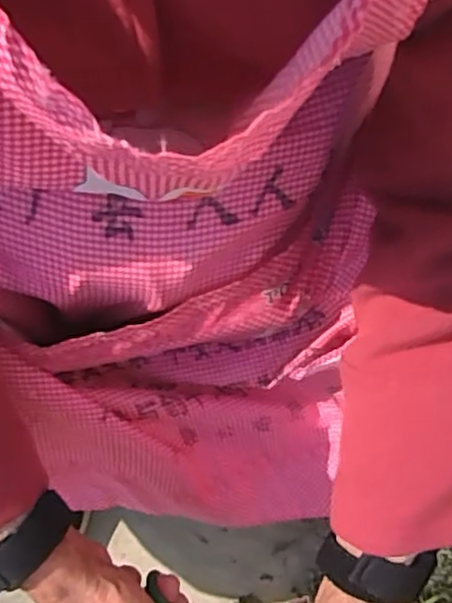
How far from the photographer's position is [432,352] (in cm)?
30.8

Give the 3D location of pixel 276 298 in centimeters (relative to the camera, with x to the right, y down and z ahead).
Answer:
(2.9, 0.1, 38.4)

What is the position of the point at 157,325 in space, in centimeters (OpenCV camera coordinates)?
(-3.7, 1.6, 37.2)

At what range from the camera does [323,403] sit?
1.674 ft

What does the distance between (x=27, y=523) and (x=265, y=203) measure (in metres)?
0.205

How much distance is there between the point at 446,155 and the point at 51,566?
275 mm

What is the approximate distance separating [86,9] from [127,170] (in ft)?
0.162

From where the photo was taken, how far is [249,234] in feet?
1.179

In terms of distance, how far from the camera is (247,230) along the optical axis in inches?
14.08

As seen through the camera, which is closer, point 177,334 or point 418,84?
point 418,84

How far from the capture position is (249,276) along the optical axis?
0.373 meters

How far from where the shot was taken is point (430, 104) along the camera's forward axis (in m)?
0.288

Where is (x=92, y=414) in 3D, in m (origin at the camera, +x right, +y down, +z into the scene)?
(-0.082, 0.072, 0.412)

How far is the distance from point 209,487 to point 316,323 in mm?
151

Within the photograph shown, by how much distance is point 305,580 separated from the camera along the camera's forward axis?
23.97 inches

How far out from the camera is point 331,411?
0.509m

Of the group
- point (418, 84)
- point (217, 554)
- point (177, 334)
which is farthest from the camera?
point (217, 554)

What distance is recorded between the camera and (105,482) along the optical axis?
497mm

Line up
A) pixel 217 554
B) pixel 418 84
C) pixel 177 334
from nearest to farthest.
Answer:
pixel 418 84 → pixel 177 334 → pixel 217 554

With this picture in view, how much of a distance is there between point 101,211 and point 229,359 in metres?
0.163

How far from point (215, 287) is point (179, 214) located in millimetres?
46
